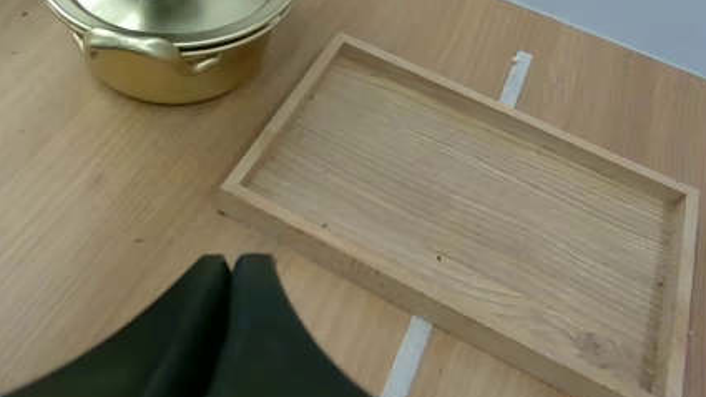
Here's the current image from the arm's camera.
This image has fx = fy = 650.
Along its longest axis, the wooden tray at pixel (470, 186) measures 262 millimetres.
